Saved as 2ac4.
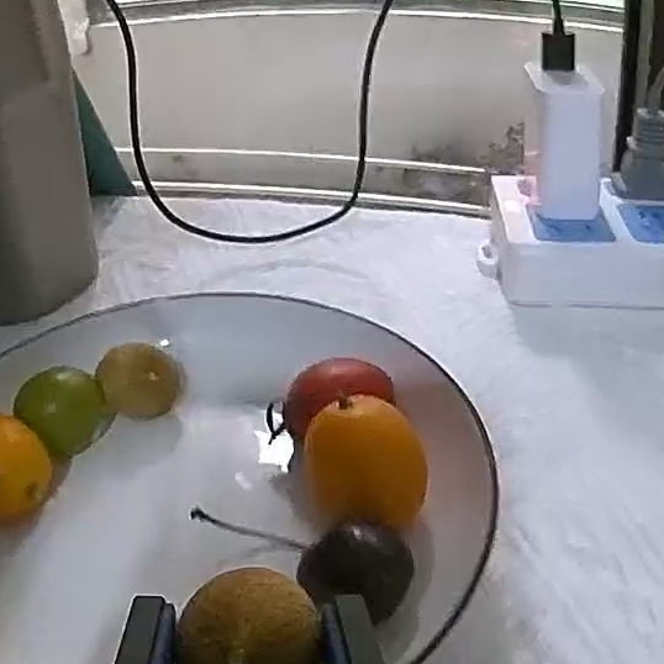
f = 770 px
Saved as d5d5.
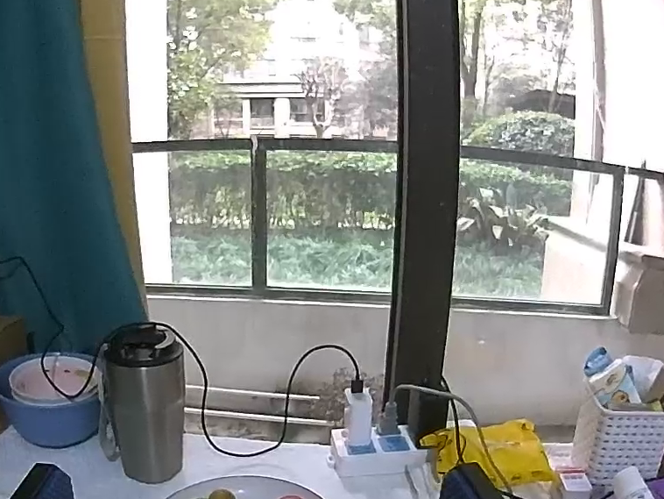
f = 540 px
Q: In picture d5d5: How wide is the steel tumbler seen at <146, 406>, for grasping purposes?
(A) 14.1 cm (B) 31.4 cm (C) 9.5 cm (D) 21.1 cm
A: C
